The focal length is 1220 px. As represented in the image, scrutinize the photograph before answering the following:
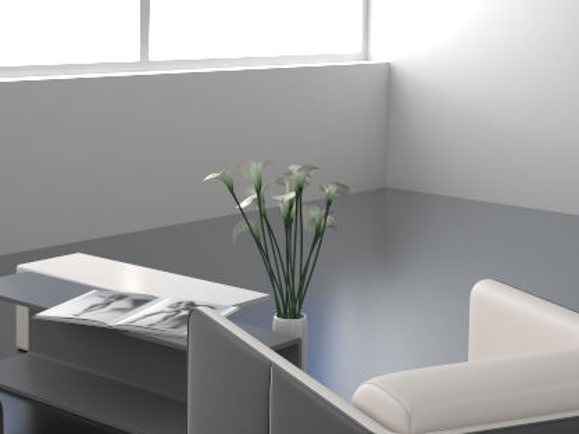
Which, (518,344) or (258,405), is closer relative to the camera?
(258,405)

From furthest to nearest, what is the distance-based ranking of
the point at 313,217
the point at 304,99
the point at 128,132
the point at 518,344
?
1. the point at 304,99
2. the point at 128,132
3. the point at 313,217
4. the point at 518,344

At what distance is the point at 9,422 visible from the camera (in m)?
3.84

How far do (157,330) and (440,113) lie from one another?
15.7 ft

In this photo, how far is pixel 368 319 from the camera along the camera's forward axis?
16.7 ft

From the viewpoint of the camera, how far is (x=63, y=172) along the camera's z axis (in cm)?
638

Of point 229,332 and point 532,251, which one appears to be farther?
point 532,251

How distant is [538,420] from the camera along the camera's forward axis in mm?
1969

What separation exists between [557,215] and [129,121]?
2704 millimetres

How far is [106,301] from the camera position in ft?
13.1

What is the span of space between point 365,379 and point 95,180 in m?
2.70

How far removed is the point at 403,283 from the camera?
5.71 metres

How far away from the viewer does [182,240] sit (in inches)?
260

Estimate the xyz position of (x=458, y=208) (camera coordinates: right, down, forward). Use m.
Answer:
(1.06, -0.06, 7.70)

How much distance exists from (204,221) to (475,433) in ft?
17.4

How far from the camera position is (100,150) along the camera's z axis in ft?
21.5

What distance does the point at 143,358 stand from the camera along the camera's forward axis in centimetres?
411

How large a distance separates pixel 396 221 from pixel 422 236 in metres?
0.46

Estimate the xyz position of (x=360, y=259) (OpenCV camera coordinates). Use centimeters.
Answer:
(36, 21, 619)

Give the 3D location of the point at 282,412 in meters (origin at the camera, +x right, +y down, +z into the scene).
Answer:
(-0.01, 0.34, 2.21)

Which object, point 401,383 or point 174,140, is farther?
point 174,140

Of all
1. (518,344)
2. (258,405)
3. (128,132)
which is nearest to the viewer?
(258,405)

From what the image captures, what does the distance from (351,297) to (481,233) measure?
170cm
